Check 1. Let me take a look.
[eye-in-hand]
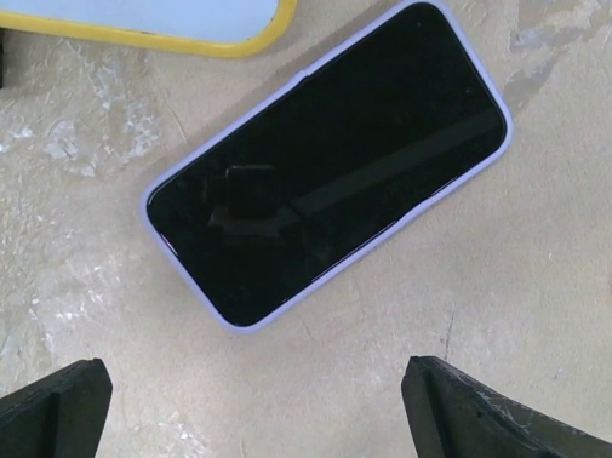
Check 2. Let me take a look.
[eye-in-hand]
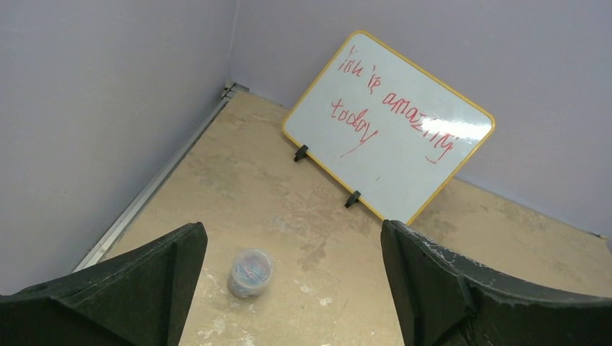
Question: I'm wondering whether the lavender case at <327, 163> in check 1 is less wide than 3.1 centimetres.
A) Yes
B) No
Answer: B)

